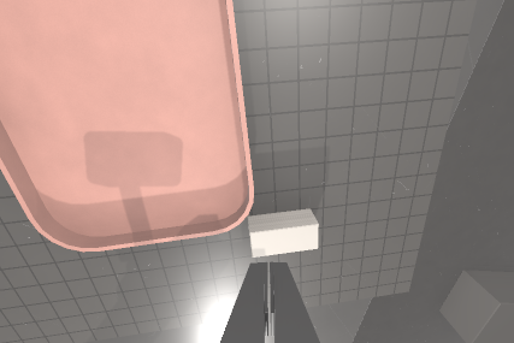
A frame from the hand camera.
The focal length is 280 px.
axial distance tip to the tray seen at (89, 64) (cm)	14.3
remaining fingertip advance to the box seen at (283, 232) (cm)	11.2
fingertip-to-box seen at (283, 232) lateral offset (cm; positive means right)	1.5
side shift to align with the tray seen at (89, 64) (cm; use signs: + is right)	-13.3
